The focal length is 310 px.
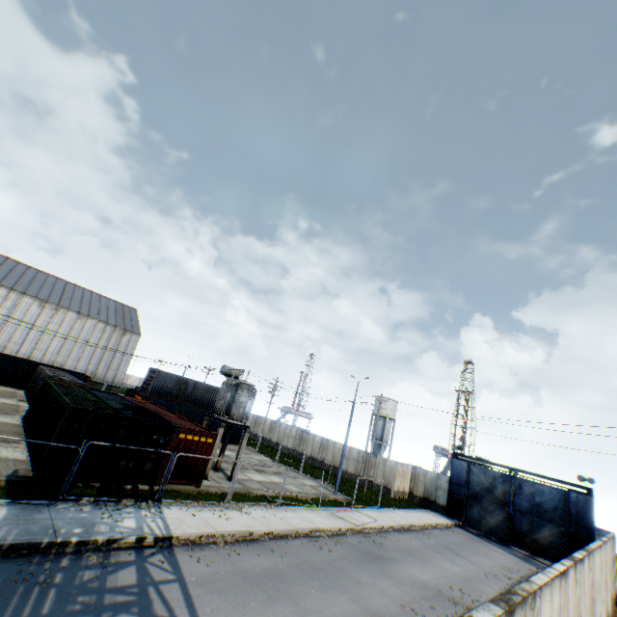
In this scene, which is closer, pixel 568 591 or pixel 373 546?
pixel 568 591

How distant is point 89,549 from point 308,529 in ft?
34.1

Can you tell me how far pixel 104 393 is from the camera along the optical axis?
24.2 metres

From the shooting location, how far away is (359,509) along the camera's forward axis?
76.7 ft

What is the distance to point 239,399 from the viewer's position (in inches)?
855

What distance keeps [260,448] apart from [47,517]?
110 ft

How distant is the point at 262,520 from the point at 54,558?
9.16 metres

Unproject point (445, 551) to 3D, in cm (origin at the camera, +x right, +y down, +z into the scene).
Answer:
(877, 1553, 1969)

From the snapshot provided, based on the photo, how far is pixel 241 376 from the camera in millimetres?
24062

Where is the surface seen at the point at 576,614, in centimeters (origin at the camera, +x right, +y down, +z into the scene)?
(780, 889, 896)

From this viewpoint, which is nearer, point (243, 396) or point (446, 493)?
point (243, 396)

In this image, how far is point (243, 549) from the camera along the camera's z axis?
12406 mm

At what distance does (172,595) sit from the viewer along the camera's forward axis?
855cm

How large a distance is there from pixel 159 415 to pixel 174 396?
18074 millimetres

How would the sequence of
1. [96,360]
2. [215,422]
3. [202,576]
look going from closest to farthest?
[202,576] < [215,422] < [96,360]

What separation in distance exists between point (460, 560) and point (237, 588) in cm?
1601

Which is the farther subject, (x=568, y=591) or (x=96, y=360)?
(x=96, y=360)

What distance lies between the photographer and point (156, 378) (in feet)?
113

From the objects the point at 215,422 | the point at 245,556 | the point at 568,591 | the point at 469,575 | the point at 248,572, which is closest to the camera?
the point at 568,591

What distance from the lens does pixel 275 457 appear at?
38562mm

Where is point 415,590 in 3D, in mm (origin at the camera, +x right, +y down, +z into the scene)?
(4511, 11940, 13062)

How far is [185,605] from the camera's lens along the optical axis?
8297 mm

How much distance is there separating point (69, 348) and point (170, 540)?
49.0 metres
